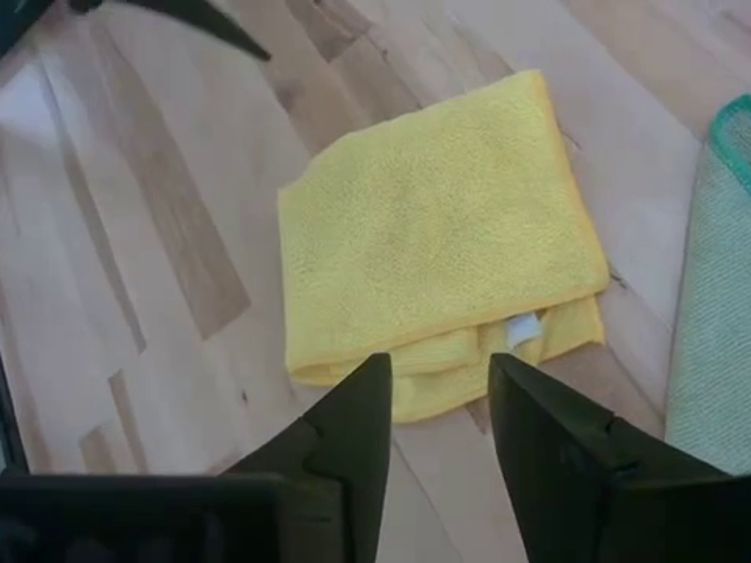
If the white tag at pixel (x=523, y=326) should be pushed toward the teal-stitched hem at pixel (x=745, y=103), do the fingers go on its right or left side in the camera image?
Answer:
left
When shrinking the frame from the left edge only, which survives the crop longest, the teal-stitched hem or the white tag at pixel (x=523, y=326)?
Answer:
the teal-stitched hem
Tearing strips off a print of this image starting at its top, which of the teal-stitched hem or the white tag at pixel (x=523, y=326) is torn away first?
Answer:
the teal-stitched hem
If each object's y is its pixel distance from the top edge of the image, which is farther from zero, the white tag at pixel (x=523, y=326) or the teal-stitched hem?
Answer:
the white tag
